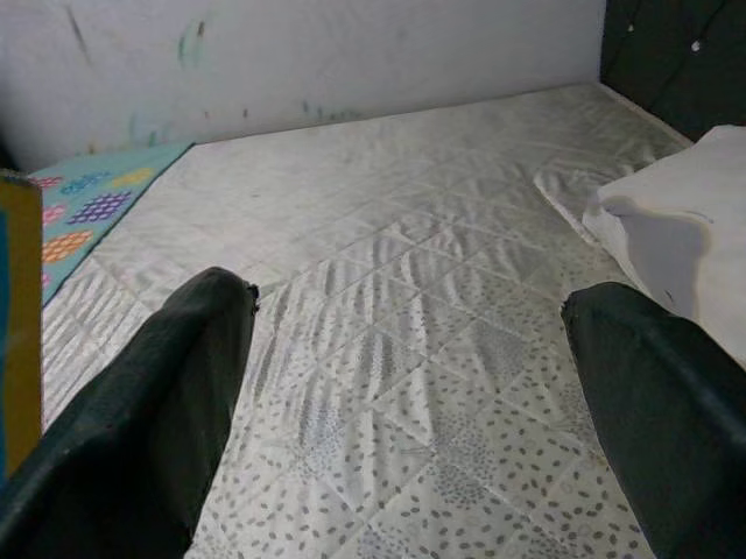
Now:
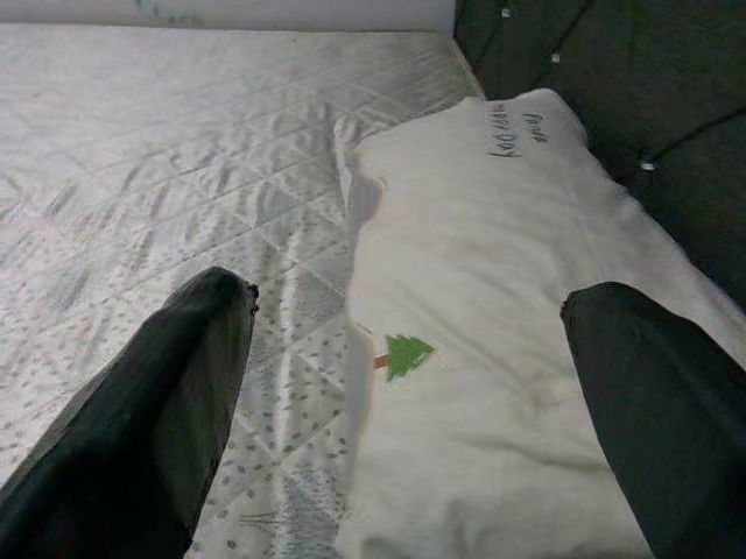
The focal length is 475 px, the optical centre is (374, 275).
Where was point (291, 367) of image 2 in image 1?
hidden
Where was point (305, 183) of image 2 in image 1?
[545, 235]
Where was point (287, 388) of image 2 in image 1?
hidden
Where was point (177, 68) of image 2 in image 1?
[359, 154]
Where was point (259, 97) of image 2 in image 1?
[449, 166]
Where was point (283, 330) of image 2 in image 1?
hidden
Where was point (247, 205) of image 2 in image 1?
[502, 263]
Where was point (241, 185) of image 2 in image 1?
[483, 246]
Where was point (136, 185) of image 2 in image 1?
[385, 258]
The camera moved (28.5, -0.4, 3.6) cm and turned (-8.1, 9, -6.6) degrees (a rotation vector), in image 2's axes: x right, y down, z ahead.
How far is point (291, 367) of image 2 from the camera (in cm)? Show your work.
Match in image 1: hidden, so can't triangulate
Estimated depth ≈ 53.0 cm
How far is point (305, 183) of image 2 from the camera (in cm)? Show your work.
Match in image 1: (545, 235)
Lens distortion: small
Without the rotation = (545, 235) rotated by (8.1, -9, 6.6) degrees = (474, 185)
Disparity in x = 474 - 305 = 169 px
Pixels from centre = 474 - 374 = 100 px
Depth = (focal length * move right - pixels from centre * move ahead) / disparity = (475 * 28.5 - 100 * 3.6) / 169 = (13537.5 - 360) / 169 = 13177.5 / 169 = 78.0 cm
